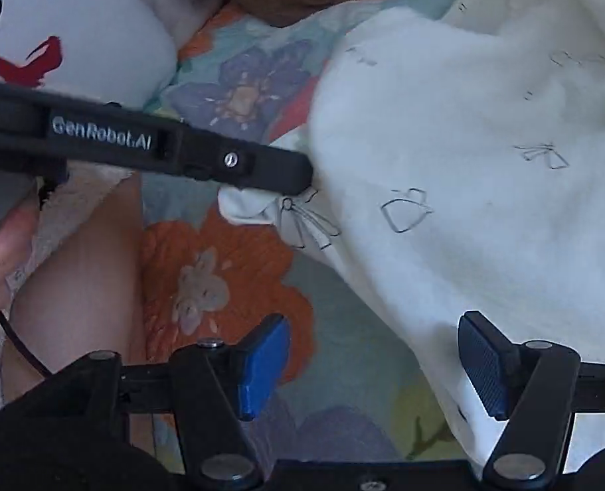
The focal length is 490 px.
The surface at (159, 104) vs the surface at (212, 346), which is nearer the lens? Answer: the surface at (212, 346)
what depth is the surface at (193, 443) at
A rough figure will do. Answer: 66 millimetres
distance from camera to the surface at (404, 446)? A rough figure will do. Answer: 198 millimetres
